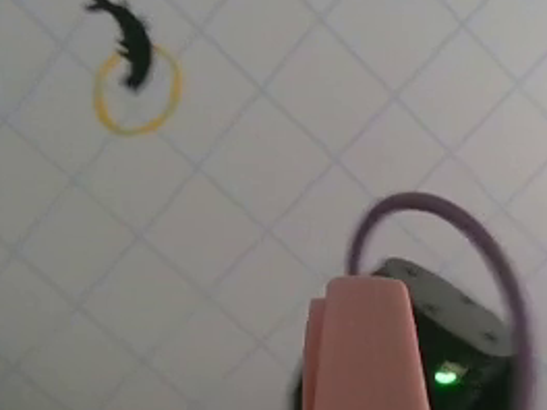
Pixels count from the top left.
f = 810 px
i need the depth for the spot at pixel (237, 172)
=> about 0.706 m
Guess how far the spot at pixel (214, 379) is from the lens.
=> about 0.739 m
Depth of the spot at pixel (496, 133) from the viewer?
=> about 0.680 m
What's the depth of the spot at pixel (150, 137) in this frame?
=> about 0.707 m
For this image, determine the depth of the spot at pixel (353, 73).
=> about 0.683 m
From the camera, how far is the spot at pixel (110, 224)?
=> about 0.723 m
